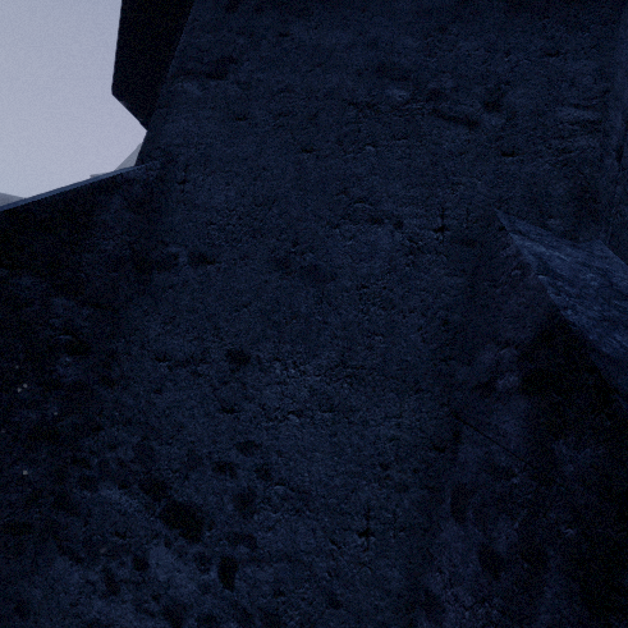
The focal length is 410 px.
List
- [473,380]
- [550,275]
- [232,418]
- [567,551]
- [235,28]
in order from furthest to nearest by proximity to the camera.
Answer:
[235,28], [232,418], [473,380], [550,275], [567,551]

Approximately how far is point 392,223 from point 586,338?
4.19ft

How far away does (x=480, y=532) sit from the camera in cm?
186

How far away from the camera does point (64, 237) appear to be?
7.79 feet

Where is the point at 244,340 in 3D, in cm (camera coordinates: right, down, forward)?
(-45, 17, 258)

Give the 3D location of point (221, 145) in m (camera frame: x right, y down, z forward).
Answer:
(-0.67, -1.21, 2.85)

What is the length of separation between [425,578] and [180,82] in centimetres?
359

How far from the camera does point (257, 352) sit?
256 cm

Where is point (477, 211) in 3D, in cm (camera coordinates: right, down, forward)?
(97, -62, 251)

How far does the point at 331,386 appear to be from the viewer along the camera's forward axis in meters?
2.45

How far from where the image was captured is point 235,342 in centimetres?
259

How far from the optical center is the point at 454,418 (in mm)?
2310

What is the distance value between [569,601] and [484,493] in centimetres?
54

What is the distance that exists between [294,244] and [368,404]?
1.09m

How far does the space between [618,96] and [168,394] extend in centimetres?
338

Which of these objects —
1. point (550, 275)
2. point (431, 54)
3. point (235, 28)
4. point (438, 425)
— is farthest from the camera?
point (235, 28)

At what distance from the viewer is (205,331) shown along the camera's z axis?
263 cm

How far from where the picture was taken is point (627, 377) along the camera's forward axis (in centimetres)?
149

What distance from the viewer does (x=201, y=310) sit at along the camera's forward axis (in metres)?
2.66

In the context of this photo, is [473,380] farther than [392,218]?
No

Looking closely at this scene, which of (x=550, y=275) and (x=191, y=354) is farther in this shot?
(x=191, y=354)

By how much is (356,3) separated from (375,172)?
4.40 ft
